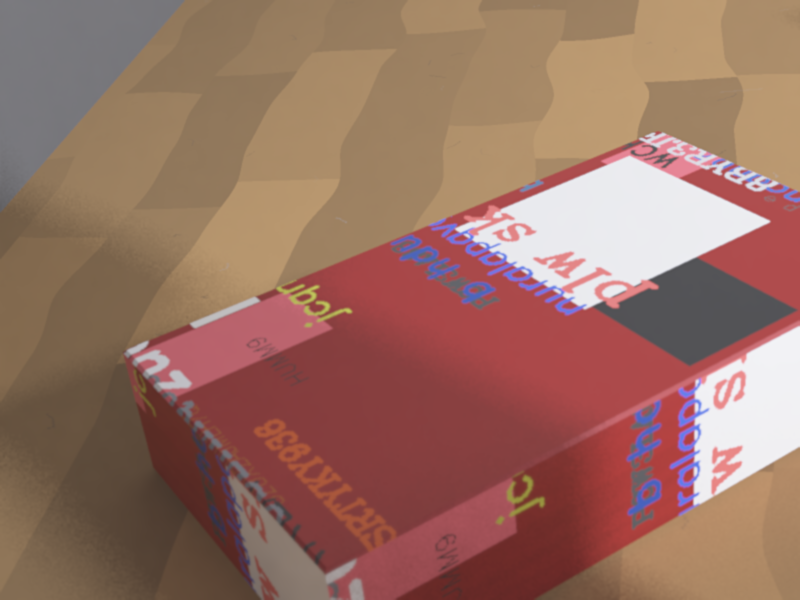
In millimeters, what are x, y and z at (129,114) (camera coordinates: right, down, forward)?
(-105, -72, 510)

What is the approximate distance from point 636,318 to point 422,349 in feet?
0.16

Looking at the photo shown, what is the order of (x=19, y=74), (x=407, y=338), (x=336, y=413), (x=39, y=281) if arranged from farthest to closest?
(x=19, y=74) > (x=39, y=281) > (x=407, y=338) > (x=336, y=413)

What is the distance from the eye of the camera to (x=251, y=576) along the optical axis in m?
0.28

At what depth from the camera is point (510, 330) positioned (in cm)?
28.9

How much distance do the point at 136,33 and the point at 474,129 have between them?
0.591 feet

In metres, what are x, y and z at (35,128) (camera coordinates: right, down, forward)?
(-0.131, -0.062, 0.474)

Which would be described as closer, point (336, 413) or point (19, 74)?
point (336, 413)

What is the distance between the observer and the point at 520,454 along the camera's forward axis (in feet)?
0.83

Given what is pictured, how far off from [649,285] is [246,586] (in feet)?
0.37

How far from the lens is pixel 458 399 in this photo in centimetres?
27.0

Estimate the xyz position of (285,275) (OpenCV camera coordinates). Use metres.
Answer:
(-0.034, -0.007, 0.391)

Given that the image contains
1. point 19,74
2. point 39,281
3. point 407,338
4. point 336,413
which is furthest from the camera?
point 19,74

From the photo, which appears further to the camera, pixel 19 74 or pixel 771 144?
pixel 19 74

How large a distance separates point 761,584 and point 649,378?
4.7 centimetres

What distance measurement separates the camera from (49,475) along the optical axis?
1.054 feet

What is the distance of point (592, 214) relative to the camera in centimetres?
33.0

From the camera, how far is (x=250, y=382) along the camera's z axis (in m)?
0.28

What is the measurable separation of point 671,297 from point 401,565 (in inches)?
3.70

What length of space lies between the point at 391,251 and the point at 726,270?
0.265ft

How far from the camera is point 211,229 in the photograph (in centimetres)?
42.2

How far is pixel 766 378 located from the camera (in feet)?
0.92

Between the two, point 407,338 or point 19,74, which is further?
point 19,74
